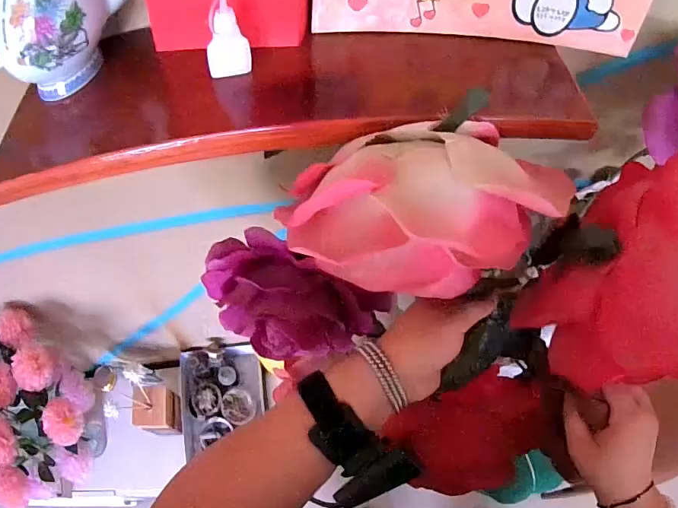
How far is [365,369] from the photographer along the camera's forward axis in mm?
315

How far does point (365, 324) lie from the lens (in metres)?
0.455

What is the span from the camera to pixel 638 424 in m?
0.288

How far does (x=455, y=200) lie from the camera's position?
0.833 feet

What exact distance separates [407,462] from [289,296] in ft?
0.600

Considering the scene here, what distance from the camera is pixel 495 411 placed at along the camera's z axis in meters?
0.411

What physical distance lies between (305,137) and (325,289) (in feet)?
0.467

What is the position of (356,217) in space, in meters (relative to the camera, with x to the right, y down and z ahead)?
(0.010, -0.021, 0.271)

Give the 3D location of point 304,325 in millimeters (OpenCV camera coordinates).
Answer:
(-33, 66, 437)

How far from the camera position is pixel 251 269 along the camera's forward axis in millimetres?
429

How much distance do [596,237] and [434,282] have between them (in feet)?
0.423

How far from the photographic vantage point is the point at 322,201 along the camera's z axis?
281 mm

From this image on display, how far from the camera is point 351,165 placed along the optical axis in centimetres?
29.0

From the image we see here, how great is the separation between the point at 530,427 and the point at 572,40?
1.263 feet

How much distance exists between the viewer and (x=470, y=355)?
0.360 metres

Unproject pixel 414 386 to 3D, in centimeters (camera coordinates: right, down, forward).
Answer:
(5.2, 9.4, 32.3)
